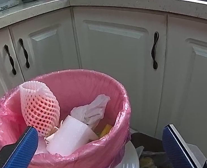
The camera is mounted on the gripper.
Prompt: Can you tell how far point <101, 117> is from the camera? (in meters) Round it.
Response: 0.35 m

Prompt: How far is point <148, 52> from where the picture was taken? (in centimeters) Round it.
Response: 56 cm

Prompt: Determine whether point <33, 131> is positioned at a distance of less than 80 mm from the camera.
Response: No

